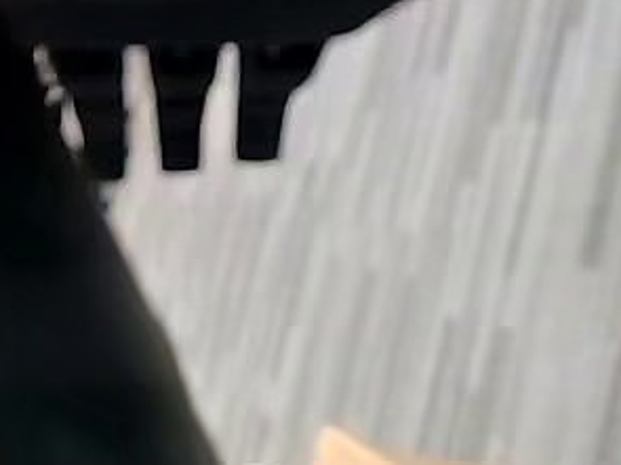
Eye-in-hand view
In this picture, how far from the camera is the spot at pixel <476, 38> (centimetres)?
around 113.4 cm
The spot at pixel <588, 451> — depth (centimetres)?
around 82.9 cm
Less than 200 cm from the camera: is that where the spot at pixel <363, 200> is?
yes
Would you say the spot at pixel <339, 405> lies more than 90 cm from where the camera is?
yes
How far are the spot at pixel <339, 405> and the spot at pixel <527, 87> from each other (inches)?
around 24.8 in
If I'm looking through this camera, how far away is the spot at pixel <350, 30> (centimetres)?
around 8.1 cm
